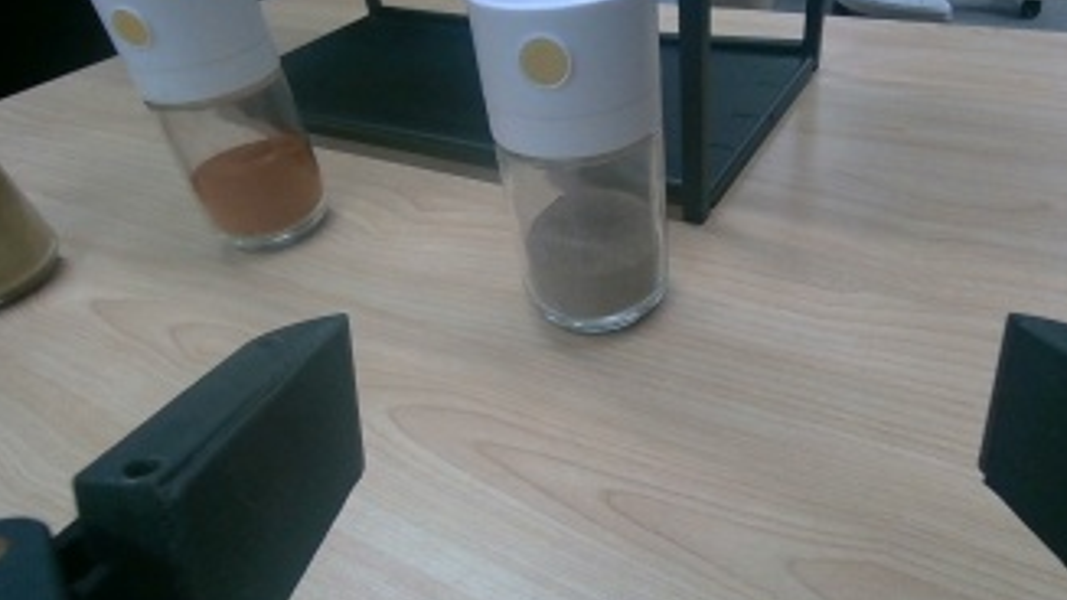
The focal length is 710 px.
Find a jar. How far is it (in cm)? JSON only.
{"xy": [566, 4], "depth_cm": 23.4}
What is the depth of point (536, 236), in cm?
29.2
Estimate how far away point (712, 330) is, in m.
0.315
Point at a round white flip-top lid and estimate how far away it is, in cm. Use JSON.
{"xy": [174, 1], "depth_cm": 30.6}
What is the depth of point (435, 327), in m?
0.321
